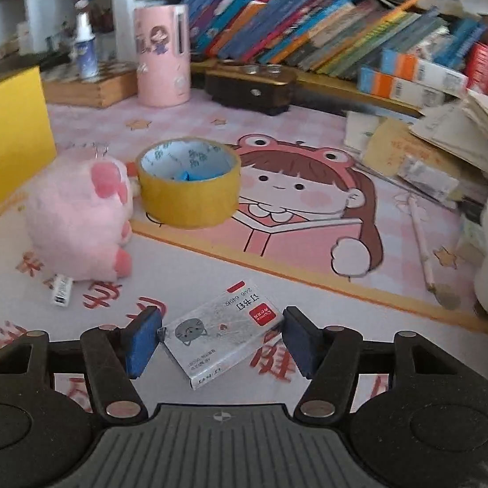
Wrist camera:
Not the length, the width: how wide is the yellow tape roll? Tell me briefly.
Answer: The yellow tape roll has a width of 80mm.
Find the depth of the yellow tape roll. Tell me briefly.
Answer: Along the camera's viewing axis, the yellow tape roll is 251mm out.
